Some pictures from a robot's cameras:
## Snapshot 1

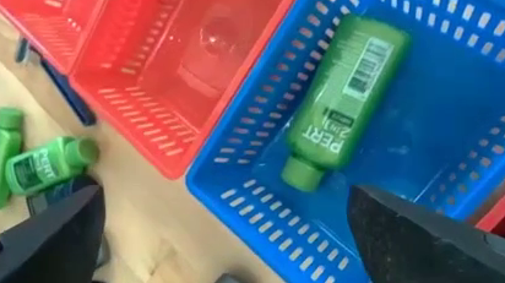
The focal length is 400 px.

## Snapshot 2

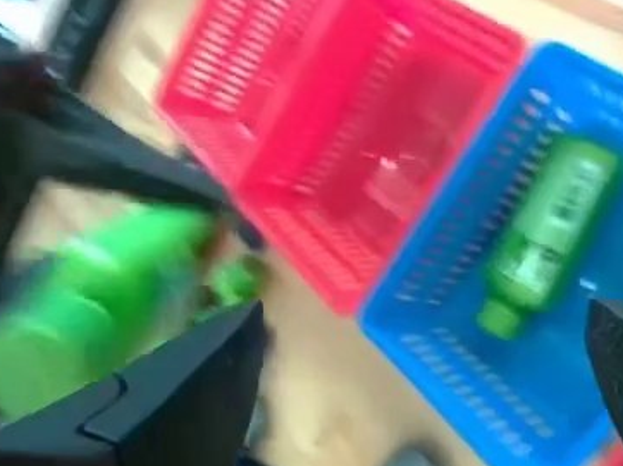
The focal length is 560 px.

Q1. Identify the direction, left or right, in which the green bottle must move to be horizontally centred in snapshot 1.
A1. Left

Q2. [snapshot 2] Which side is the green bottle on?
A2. Right

